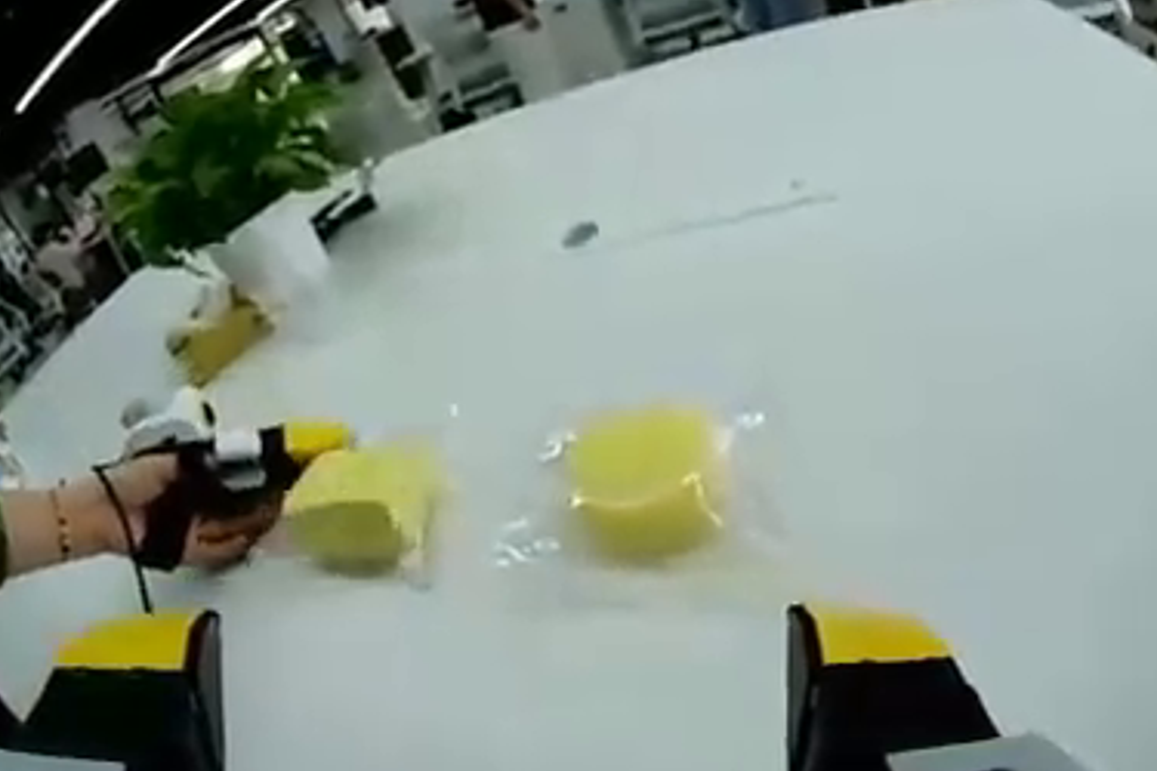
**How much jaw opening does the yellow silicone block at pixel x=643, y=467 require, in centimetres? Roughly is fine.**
I'd estimate 8 cm.

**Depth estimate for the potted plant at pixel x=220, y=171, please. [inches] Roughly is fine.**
Around 28 in.

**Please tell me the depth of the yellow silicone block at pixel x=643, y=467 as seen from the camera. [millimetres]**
It's 311 mm away.

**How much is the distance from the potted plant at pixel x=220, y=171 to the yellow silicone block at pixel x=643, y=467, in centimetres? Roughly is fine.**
Looks like 61 cm.

